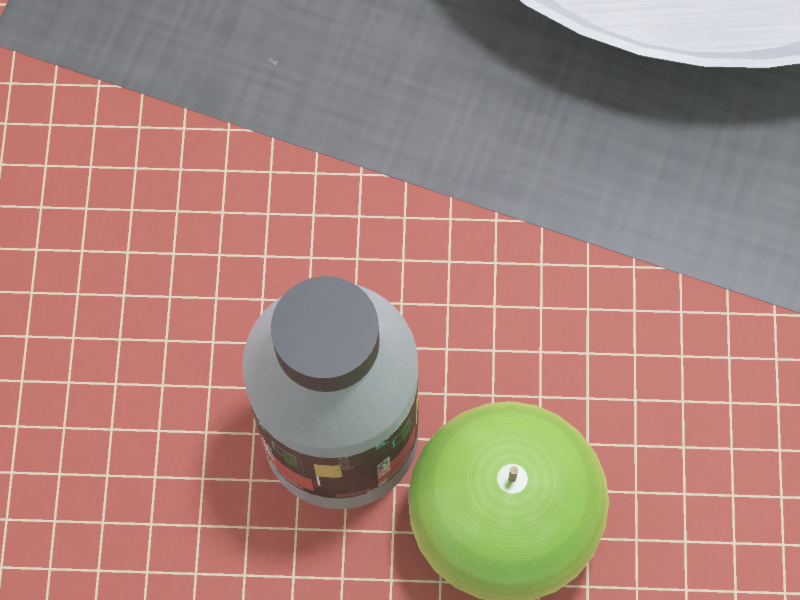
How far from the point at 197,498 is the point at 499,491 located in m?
0.113

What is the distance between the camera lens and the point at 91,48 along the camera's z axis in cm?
65.8

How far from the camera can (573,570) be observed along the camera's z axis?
1.824 feet

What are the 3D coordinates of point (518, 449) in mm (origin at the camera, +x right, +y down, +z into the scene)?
(36, 45, 548)

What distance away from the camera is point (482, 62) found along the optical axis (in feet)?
2.148

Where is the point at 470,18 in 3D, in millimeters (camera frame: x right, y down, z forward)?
(25, -102, 661)

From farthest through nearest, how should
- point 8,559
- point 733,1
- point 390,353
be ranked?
point 733,1 > point 8,559 > point 390,353

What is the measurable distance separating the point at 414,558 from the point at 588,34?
182 mm

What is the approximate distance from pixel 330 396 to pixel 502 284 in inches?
5.00

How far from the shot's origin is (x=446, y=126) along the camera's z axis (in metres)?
0.646

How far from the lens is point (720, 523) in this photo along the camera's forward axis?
1.959 feet

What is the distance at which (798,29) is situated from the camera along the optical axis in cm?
65.3

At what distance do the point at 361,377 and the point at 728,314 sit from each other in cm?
16.4

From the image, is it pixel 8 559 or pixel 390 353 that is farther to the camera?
pixel 8 559

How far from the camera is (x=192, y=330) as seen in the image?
622mm

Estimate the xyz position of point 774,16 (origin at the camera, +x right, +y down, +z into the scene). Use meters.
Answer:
(0.134, -0.102, 0.655)

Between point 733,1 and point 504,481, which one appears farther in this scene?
point 733,1

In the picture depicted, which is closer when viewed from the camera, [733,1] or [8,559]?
[8,559]

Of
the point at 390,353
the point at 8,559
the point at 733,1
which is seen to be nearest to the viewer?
the point at 390,353

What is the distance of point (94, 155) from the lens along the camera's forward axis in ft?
2.114

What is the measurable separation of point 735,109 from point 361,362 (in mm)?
212

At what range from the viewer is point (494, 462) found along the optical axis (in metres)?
0.546

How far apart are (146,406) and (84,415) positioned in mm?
21
